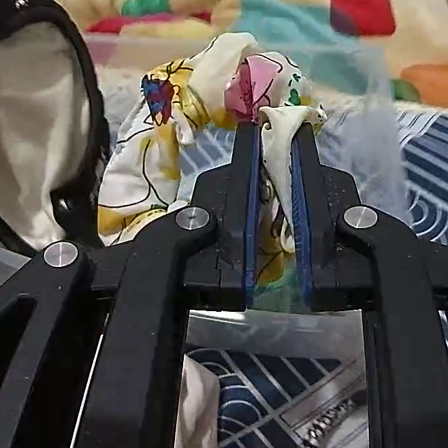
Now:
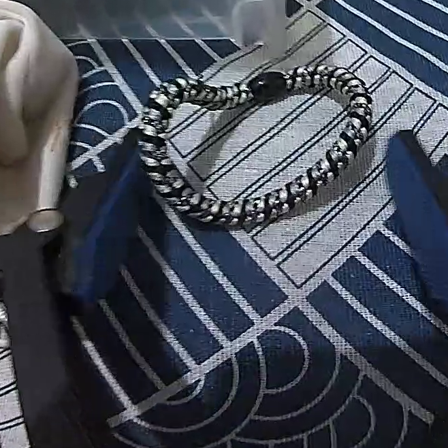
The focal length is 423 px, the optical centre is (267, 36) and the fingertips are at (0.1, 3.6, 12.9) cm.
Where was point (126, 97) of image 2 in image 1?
[256, 399]
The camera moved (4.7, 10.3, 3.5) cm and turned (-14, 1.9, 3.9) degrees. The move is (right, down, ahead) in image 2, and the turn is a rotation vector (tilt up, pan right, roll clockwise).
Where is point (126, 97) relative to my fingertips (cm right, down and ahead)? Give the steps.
In image 1: (256, 399)
Lens distortion: too large to triangulate
Estimated depth ≈ 13.5 cm
Right of the camera ≈ -4.7 cm
Down from the camera ≈ 2.1 cm
Offset = (right, down, depth) - fingertips = (-4.7, 2.1, 13.5) - (0.1, 3.6, 12.9) = (-4.8, -1.5, 0.6) cm
Between the fingers? maybe
